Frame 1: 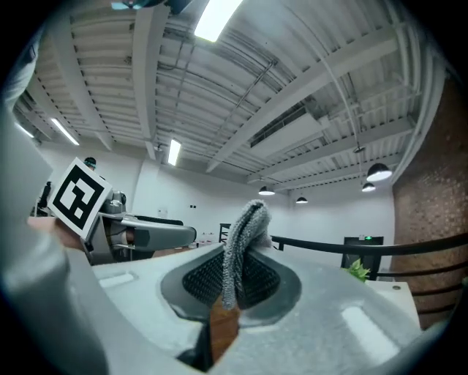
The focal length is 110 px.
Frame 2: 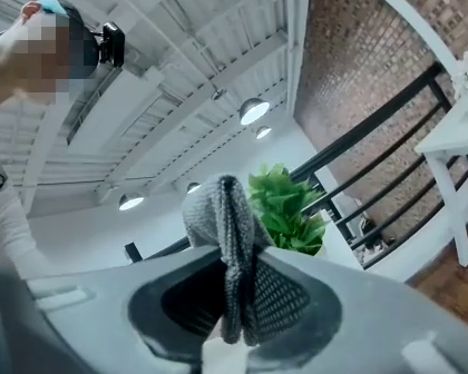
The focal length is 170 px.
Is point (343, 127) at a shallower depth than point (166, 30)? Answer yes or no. No
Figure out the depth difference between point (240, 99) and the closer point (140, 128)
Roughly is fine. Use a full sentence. The additional distance from the camera to point (240, 99), beyond point (140, 128), is 1.0 m.
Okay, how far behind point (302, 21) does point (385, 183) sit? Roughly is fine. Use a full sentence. Along the viewing axis, point (385, 183) lies beyond point (302, 21) by 0.9 m.
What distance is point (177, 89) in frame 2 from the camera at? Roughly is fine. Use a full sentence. From where the picture was taken, point (177, 89) in frame 2 is about 2.4 m away.
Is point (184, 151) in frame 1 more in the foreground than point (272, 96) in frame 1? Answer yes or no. No
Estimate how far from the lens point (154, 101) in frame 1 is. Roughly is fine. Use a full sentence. Measured from the camera, point (154, 101) in frame 1 is 1.4 m away.
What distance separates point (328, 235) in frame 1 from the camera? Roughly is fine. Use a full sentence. In camera coordinates, point (328, 235) in frame 1 has a depth of 4.2 m.
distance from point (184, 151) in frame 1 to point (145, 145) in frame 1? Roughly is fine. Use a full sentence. The straight-line distance between point (184, 151) in frame 1 and point (145, 145) in frame 1 is 1.3 m.
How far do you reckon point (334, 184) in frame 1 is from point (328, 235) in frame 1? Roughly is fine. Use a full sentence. Point (334, 184) in frame 1 and point (328, 235) in frame 1 sit about 2.5 m from each other.
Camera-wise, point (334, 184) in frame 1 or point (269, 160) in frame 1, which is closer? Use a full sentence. From the camera's viewpoint, the closer of point (334, 184) in frame 1 and point (269, 160) in frame 1 is point (269, 160) in frame 1.
